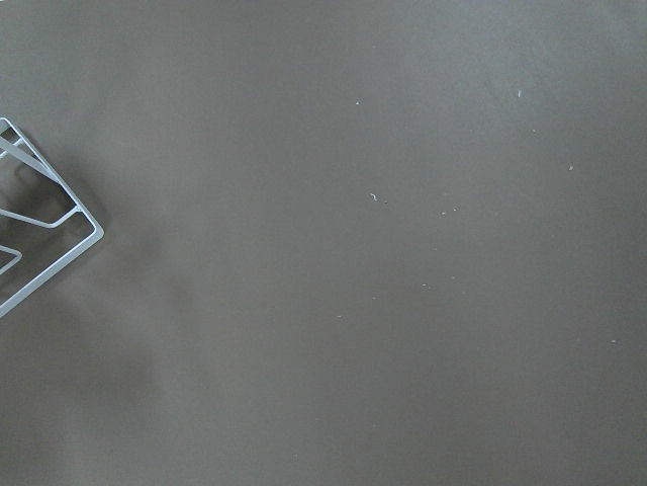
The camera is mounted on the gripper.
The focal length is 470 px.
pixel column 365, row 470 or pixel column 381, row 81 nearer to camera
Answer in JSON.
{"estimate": "pixel column 365, row 470"}
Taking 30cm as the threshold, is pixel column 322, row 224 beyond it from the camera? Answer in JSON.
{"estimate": true}
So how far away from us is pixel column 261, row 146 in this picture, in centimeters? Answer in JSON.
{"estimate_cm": 41.0}
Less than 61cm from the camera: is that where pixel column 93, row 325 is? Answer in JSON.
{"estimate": true}
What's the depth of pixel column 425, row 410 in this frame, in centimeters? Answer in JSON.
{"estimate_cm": 37.1}
